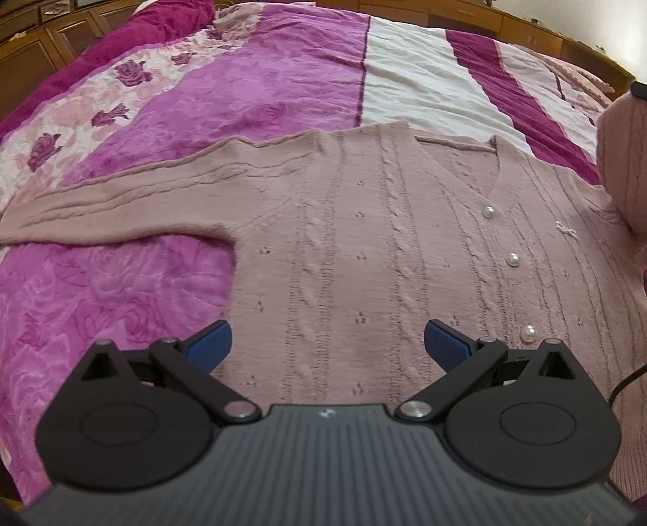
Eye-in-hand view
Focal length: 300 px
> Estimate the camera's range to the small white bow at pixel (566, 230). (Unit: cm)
25.8cm
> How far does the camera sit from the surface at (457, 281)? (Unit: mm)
219mm
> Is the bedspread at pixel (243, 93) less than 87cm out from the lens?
yes
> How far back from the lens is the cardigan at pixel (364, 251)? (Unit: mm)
236mm
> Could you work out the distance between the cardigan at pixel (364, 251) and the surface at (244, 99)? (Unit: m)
0.366m
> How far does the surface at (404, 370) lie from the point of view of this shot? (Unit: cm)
17.9cm
